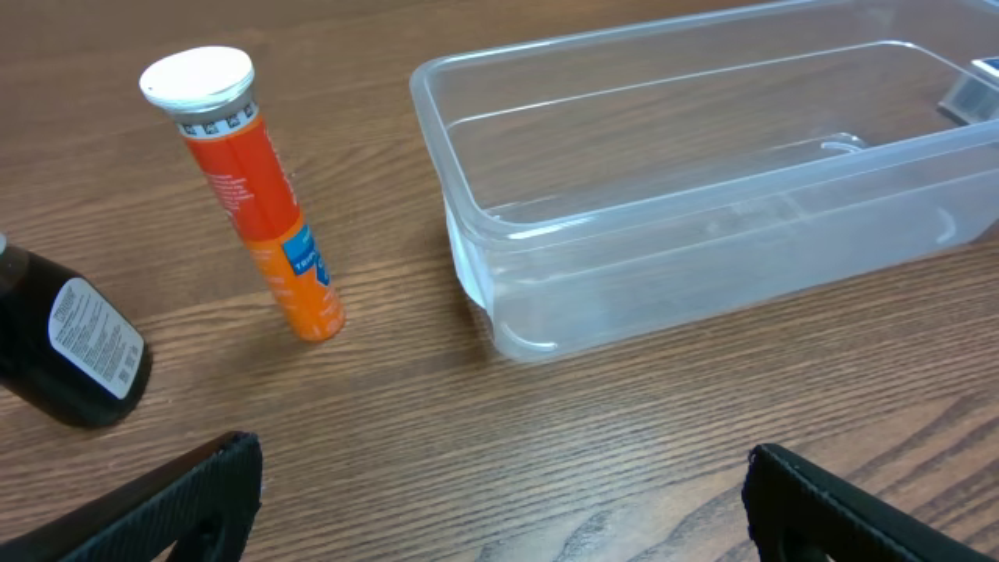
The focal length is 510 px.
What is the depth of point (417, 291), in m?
0.28
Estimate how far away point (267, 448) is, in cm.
22.4
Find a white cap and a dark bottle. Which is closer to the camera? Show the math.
White cap: pixel (199, 78), depth ≈ 16.0 cm
Dark bottle: pixel (74, 350), depth ≈ 20.3 cm
Depths: 16.0 < 20.3
Closer: white cap
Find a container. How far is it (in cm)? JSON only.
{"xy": [698, 163], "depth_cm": 34.4}
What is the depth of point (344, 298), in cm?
27.8
